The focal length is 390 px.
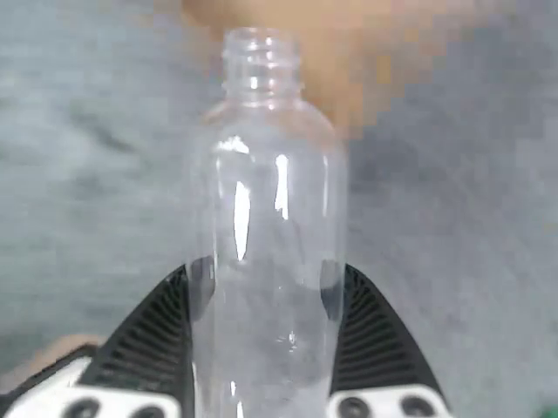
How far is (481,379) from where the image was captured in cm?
26.8

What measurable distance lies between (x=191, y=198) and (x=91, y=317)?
92 millimetres

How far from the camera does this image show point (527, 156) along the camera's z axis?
0.774 feet

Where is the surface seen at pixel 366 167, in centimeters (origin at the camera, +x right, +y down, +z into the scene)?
(4.6, -2.4, 22.6)

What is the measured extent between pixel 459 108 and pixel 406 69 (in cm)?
3.9

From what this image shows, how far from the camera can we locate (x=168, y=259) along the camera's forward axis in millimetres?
227

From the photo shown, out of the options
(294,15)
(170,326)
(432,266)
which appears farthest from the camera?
(432,266)

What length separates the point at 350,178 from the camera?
22.6 cm

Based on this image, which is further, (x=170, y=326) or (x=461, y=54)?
(x=461, y=54)

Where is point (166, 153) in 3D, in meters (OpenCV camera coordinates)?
(-0.066, -0.031, 0.213)

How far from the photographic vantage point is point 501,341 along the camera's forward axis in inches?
10.32

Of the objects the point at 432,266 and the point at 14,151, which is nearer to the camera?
the point at 14,151

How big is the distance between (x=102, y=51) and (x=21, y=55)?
0.131 feet

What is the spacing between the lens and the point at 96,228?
21.9 cm

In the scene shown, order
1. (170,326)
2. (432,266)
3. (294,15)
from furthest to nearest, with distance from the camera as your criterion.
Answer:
(432,266) → (294,15) → (170,326)

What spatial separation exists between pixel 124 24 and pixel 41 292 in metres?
0.153

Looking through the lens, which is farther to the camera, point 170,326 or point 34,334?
point 34,334

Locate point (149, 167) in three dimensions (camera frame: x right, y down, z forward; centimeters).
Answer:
(-7.5, -2.3, 21.4)

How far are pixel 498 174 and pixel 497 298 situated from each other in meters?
0.081

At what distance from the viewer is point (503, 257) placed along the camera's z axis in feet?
0.812

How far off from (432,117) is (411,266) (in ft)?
0.297

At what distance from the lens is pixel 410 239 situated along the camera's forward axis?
239 millimetres

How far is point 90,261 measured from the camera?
0.223 metres
